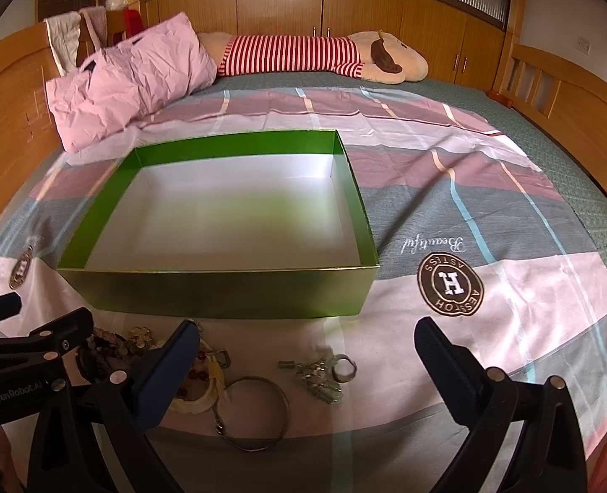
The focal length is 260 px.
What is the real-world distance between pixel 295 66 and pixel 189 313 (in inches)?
38.10

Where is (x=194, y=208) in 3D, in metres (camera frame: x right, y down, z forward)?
(-0.137, -0.048, 0.303)

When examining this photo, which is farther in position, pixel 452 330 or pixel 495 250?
pixel 495 250

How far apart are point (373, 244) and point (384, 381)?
0.11 metres

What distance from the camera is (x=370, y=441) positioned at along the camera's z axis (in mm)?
147

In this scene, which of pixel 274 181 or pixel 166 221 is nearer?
pixel 166 221

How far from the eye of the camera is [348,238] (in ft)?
0.83

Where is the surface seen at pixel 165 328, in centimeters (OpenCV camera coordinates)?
(-12.5, 7.4, 20.2)

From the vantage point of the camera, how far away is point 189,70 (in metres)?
0.59

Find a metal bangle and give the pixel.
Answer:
[252,411]

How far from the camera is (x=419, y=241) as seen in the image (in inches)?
10.81

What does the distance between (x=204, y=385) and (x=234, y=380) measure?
2.6 cm

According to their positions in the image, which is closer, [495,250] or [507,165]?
[495,250]

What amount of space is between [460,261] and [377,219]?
0.367 feet

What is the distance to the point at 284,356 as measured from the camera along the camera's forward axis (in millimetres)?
193

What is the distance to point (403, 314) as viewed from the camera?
218mm

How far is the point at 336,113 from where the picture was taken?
51.5 centimetres

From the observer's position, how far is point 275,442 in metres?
0.15
